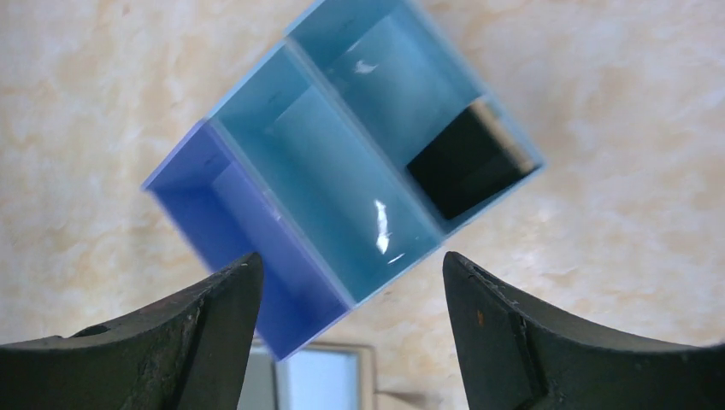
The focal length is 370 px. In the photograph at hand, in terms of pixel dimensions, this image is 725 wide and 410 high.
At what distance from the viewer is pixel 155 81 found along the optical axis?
351 mm

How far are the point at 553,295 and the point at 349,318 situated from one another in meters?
0.166

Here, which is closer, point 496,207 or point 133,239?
point 496,207

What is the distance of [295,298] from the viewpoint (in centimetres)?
32.7

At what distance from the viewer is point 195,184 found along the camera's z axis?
12.57 inches

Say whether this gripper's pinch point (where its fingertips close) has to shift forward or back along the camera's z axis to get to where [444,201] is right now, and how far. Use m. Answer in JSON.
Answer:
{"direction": "forward", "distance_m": 0.122}

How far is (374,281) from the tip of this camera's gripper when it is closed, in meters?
0.122

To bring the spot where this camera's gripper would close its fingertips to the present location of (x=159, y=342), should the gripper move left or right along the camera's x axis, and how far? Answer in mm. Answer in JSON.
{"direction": "left", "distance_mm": 35}

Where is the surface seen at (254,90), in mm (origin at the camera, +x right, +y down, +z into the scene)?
(-76, -83, 260)

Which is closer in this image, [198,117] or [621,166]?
[621,166]

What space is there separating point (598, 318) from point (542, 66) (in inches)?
7.62

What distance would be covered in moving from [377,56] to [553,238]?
198 mm

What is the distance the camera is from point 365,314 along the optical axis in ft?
1.046

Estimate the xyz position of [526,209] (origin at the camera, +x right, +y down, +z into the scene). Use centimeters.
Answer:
(12.5, 0.2, 28.2)

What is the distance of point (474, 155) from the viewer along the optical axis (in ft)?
0.794

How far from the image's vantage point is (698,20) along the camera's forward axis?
0.247 metres

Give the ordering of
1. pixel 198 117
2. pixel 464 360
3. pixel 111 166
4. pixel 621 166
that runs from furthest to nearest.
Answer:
pixel 111 166 > pixel 198 117 > pixel 621 166 > pixel 464 360

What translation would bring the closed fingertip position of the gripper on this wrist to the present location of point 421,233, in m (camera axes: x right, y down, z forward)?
(0.051, 0.001, 0.150)

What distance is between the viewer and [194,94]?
34.2 centimetres

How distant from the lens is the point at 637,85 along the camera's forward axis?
0.258 metres

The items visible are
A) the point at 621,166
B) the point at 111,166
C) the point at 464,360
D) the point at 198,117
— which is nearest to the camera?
the point at 464,360

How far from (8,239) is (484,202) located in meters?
0.509

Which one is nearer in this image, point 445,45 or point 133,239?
point 445,45

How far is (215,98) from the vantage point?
0.337 meters

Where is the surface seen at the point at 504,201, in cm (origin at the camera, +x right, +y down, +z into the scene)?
(11.0, -0.5, 28.5)

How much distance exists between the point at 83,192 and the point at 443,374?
15.64 inches

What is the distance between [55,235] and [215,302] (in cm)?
41.7
